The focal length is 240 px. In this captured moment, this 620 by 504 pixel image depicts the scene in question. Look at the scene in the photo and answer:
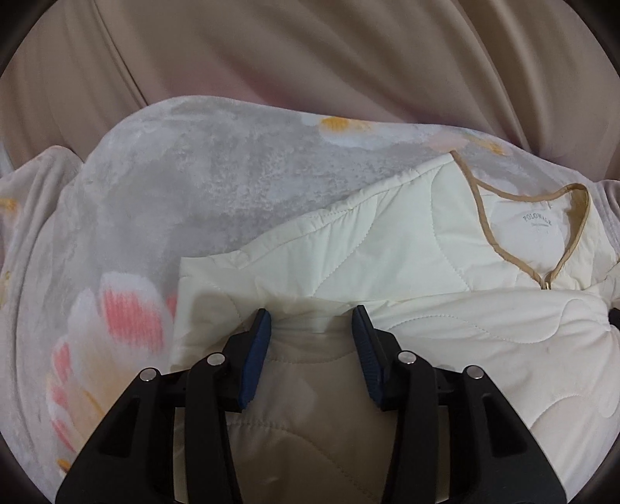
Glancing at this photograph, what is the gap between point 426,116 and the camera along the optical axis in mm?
255

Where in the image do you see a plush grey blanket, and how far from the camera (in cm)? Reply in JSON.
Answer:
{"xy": [174, 186], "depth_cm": 18.3}

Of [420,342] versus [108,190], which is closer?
[420,342]

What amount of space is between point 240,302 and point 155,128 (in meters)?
0.224

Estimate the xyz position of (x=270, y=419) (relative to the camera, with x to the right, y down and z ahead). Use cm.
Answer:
(-1.8, 7.7, 9.1)

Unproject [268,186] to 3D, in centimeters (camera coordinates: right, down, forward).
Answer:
(-3.5, -5.6, 19.7)

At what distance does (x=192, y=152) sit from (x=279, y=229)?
0.144m

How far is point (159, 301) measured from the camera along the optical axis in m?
0.134

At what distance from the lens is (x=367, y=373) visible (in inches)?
3.23

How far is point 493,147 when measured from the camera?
8.73 inches

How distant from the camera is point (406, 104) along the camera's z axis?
24.7 cm

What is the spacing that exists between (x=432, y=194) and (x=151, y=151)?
25.5cm

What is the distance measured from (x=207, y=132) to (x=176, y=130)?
0.036 meters

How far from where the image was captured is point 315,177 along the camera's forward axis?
203mm

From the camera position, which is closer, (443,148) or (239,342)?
(239,342)

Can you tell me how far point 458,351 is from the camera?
0.326 ft

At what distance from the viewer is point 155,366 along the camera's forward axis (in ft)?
0.366

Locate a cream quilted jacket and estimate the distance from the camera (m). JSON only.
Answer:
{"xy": [387, 248], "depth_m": 0.123}

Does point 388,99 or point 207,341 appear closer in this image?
point 207,341
